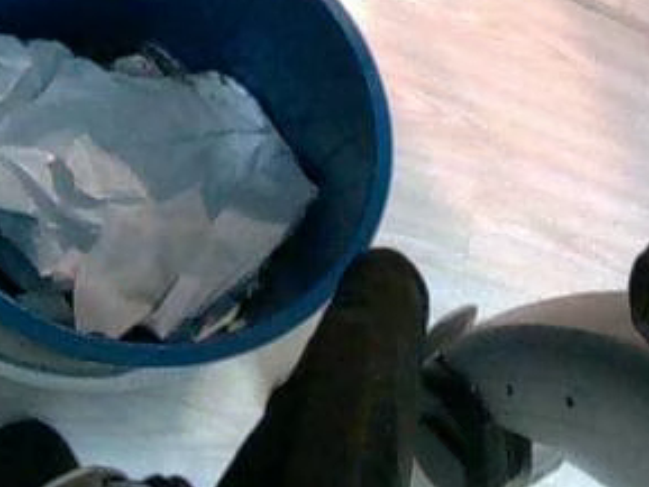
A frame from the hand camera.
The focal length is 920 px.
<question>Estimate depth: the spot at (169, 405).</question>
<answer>73 centimeters</answer>
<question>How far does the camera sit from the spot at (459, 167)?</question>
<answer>86 centimeters</answer>
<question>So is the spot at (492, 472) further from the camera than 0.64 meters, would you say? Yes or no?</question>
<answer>No</answer>
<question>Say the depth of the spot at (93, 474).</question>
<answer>44 centimeters</answer>
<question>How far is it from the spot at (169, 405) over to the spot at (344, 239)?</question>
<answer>22 centimeters</answer>
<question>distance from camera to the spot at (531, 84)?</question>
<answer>92 centimeters</answer>
